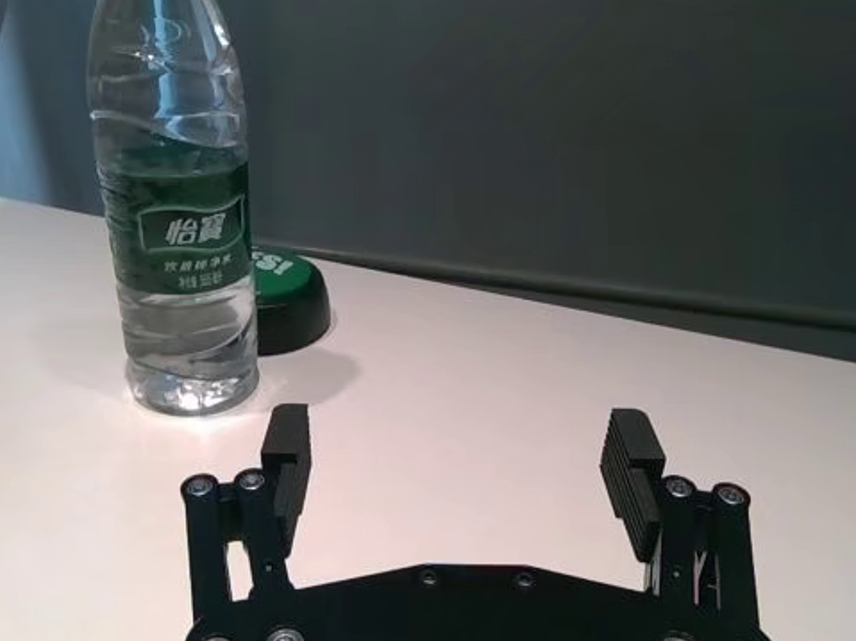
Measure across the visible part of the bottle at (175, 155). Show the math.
Physical span ≈ 5.7 cm
Edges: (96, 166), (245, 147)
Apparent span = √((245 - 96)² + (166 - 147)²) = 150 px
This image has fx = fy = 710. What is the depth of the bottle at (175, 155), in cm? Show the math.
Distance = focal length × physical span / apparent span = 710 × 5.7 / 150 = 27.0 cm
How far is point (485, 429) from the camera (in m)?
0.342
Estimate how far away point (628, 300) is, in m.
0.798
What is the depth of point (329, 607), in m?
0.108
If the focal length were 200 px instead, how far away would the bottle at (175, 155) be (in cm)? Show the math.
Distance = focal length × physical span / apparent span = 200 × 5.7 / 150 = 7.6 cm
